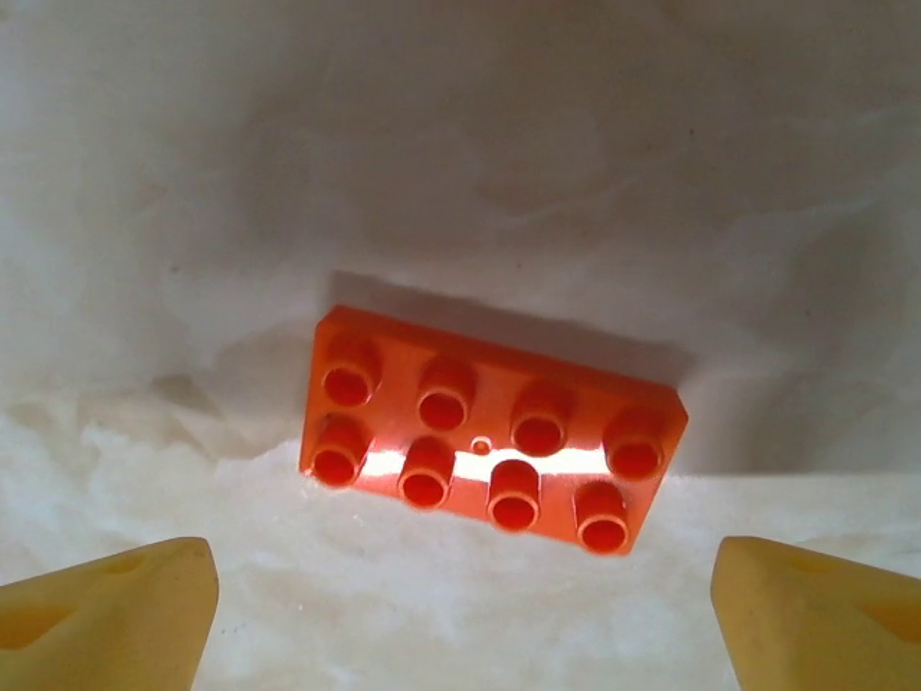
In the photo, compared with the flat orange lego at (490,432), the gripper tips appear lower.
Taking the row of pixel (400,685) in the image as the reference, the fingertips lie above it.
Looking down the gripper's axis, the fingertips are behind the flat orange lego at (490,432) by 0.6 in.
